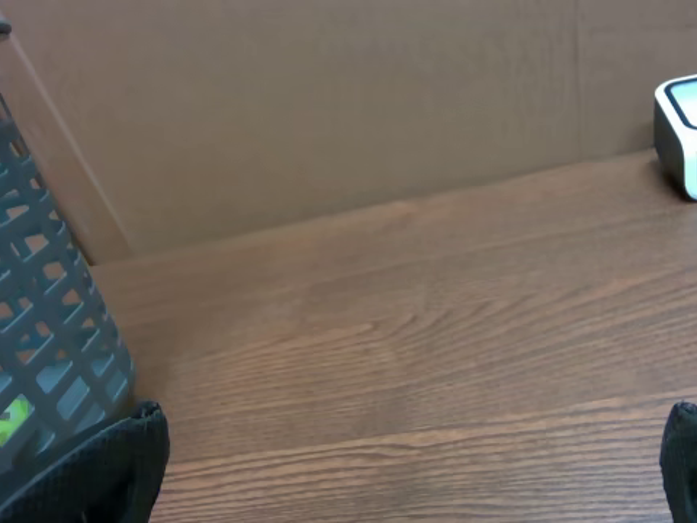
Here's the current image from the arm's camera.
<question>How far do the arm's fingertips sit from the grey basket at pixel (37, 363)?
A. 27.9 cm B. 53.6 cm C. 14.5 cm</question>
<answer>A</answer>
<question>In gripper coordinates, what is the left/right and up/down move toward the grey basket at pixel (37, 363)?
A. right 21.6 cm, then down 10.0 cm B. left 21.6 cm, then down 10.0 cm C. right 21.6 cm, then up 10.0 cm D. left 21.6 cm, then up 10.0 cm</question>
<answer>B</answer>
